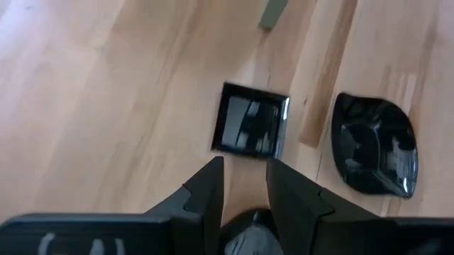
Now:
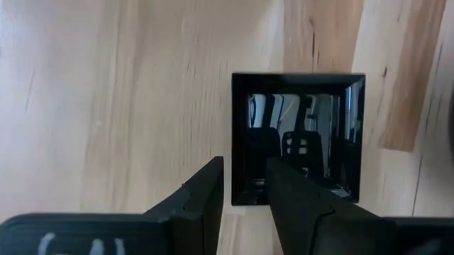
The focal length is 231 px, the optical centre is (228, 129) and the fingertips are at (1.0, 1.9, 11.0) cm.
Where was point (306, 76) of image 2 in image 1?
[262, 92]
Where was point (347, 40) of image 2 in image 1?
[287, 78]
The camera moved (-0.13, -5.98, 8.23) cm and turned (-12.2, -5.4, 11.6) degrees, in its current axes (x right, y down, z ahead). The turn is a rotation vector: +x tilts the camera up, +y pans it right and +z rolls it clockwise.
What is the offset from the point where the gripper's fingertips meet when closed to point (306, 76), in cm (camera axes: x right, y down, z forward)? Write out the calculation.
Same point in image 1: (262, 92)
Lens distortion: small
Without the rotation = (262, 92) rotated by (12.2, 5.4, -11.6) degrees = (273, 29)
Parallax in y = 29 - 76 = -47 px
Pixels from centre = 29 - 129 = -100 px
Depth = (focal length × move down - pixels from centre × move ahead) / parallax = (231 × (-5.98) - (-100) × 8.23) / (-47) = (-1381.38 - (-823)) / (-47) = -558.38 / (-47) = 11.9 cm
Right of the camera = (x - centre x) × depth / focal length = (306 - 228) × 11.9 / 231 = 4.0 cm
Down from the camera = (y - centre y) × depth / focal length = (76 - 129) × 11.9 / 231 = -2.7 cm
From the fingertips = (right, down, depth) - fingertips = (4.0, -2.7, 11.9) - (1.0, 1.9, 11.0) = (3.0, -4.6, 0.9) cm
Is that point where the fingertips would close? no
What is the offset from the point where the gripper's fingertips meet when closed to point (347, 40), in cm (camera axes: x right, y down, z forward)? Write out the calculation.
Same point in image 1: (287, 78)
Lens distortion: small
Without the rotation = (287, 78) rotated by (12.2, 5.4, -11.6) degrees = (298, 6)
Parallax in x = 298 - 347 = -49 px
Pixels from centre = 298 - 228 = 70 px
Depth = (focal length × move right - pixels from centre × move ahead) / parallax = (231 × (-0.13) - 70 × 8.23) / (-49) = (-30.03 - 576.1) / (-49) = -606.13 / (-49) = 12.4 cm
Right of the camera ≈ 6.5 cm
Down from the camera ≈ -4.9 cm
From the fingertips = (right, down, depth) - fingertips = (6.5, -4.9, 12.4) - (1.0, 1.9, 11.0) = (5.5, -6.8, 1.4) cm
Is that point where the fingertips would close? no
